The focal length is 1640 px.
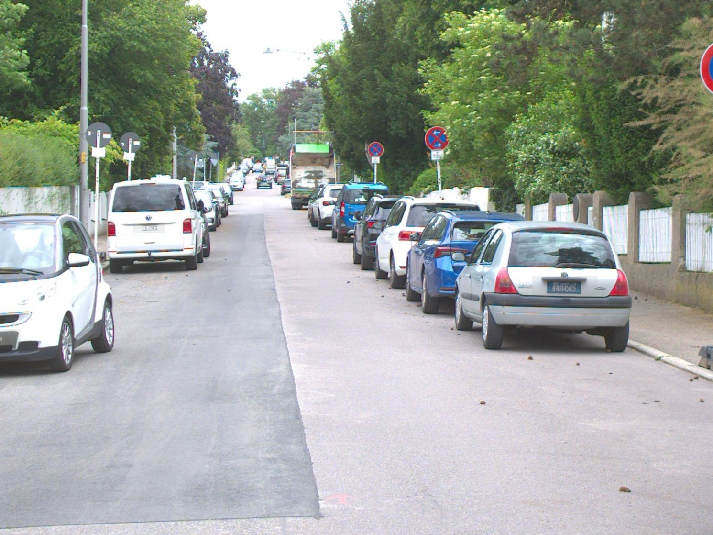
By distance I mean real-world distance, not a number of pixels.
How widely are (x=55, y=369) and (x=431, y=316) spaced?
7.87 meters

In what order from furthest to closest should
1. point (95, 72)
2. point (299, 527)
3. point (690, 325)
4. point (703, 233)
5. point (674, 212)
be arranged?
point (95, 72)
point (674, 212)
point (703, 233)
point (690, 325)
point (299, 527)

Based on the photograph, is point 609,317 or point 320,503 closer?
point 320,503

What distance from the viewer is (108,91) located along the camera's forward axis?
5260 centimetres

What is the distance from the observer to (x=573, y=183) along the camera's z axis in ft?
119

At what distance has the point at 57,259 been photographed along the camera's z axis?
1755cm

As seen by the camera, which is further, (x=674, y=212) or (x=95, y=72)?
(x=95, y=72)

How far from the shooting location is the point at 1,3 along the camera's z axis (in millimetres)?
44394

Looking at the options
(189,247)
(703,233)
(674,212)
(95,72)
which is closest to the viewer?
(703,233)

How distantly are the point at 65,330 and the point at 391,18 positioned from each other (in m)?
60.3

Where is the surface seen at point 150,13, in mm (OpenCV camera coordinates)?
(-6567, -8044, 52211)

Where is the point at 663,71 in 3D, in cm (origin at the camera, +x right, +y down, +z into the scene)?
(476, -303, 2549)

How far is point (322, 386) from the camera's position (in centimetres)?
1427

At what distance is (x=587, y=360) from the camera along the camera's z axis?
17460mm

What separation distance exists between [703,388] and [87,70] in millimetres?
40326

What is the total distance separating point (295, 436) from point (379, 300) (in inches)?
589

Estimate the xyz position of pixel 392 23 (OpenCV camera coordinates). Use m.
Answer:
(1.63, -11.04, 74.73)

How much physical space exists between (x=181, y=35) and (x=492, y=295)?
1442 inches

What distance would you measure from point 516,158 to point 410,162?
3718cm

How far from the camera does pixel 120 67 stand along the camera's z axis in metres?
55.3

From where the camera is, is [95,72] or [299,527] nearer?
[299,527]

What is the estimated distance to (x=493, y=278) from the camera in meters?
18.6

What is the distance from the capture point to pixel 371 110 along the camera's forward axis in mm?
74974
